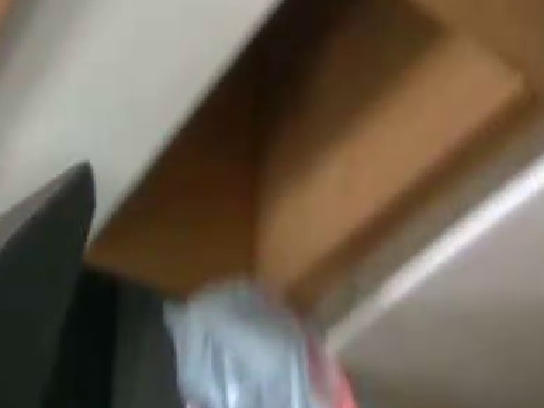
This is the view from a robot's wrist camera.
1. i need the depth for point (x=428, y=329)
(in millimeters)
356mm
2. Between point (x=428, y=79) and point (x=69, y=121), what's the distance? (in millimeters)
322mm
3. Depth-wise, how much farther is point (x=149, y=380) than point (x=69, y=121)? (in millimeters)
261mm
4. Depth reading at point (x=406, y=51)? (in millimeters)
662mm
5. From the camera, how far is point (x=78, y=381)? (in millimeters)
722mm
